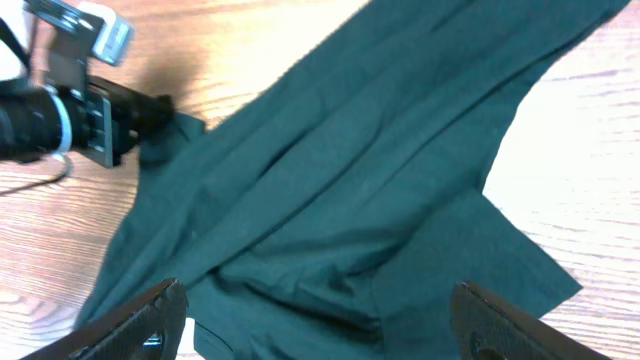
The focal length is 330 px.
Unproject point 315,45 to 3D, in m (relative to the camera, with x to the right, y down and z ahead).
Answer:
(-0.001, -0.139, 0.338)

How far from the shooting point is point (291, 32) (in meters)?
0.35

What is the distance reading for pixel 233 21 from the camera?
1.211 feet

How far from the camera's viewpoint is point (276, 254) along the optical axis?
13.02 inches

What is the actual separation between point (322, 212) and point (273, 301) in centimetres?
10.4

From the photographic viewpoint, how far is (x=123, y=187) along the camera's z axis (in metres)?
0.39

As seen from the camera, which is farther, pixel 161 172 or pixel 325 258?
pixel 161 172

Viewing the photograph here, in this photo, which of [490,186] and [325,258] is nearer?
[490,186]

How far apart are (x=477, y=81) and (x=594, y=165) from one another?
115 mm

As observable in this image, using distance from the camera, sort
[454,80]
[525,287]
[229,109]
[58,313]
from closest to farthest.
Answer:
[525,287] → [454,80] → [229,109] → [58,313]

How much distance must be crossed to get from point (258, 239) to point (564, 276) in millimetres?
271

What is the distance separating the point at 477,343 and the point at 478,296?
0.041 ft

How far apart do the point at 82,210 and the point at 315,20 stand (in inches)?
14.54

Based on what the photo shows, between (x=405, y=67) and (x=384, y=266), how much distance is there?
189mm

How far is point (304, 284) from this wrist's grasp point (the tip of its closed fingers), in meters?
0.24

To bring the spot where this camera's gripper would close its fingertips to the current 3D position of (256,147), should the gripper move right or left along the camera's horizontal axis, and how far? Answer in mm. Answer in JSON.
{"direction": "left", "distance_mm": 64}

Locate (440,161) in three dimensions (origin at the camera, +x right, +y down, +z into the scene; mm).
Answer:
(112, -16, 293)

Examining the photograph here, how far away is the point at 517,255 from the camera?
0.27 metres

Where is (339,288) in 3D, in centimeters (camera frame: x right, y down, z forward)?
(2.2, 10.5, 31.0)

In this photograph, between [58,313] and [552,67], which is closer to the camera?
[552,67]

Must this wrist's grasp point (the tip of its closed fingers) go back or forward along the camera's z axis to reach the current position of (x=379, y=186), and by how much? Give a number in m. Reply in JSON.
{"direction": "forward", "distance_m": 0.212}

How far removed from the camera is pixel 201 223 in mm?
356

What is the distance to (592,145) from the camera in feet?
0.86

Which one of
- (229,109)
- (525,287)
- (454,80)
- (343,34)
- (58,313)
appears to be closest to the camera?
(525,287)

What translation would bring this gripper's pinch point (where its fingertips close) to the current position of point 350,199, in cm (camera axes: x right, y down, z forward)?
(3.3, -1.5, 21.9)

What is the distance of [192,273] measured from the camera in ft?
1.12

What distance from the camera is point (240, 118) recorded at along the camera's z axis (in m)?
0.35
